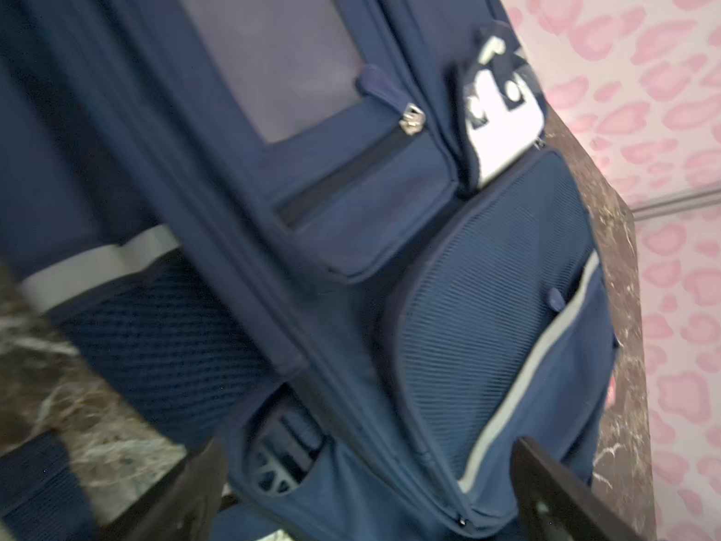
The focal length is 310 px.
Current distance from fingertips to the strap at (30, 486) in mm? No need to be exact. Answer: Around 125 millimeters.
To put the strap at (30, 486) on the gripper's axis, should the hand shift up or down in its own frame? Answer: Down.
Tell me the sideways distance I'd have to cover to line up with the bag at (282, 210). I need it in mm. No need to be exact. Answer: Left 31 millimeters.
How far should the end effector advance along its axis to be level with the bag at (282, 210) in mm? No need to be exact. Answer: Around 60 millimeters.
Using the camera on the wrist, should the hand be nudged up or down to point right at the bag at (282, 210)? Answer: Up.
